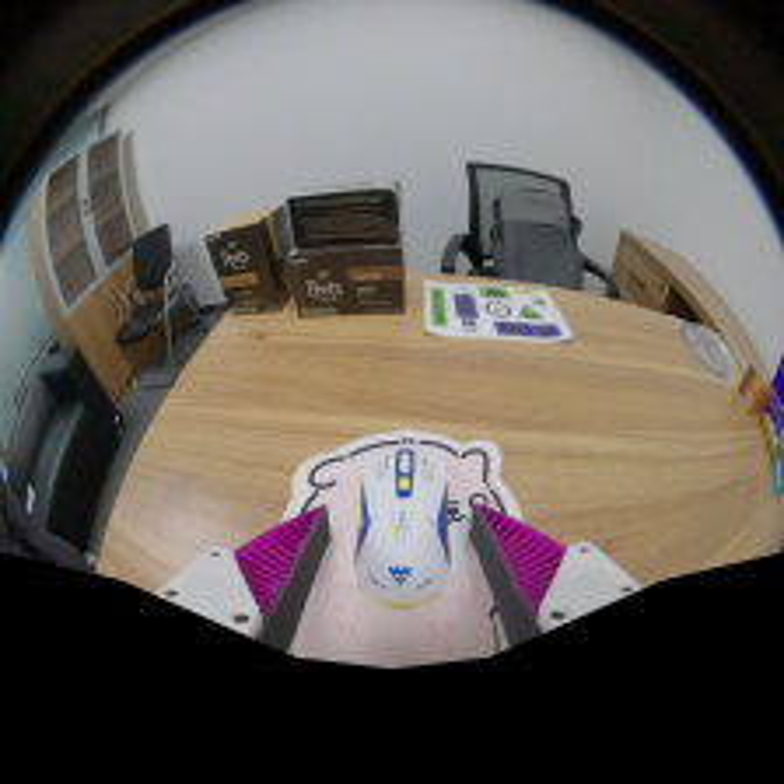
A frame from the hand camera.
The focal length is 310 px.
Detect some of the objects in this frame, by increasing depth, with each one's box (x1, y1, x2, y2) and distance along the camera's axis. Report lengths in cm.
sticker sheet: [284, 430, 522, 668]; 15.9 cm
white computer mouse: [354, 444, 452, 606]; 17.1 cm
brown coffee box: [206, 206, 290, 315]; 35.7 cm
brown coffee box: [287, 242, 406, 318]; 36.9 cm
sticker sheet: [424, 280, 574, 343]; 39.7 cm
black chair: [441, 161, 620, 298]; 84.0 cm
black chair: [116, 224, 206, 388]; 122.5 cm

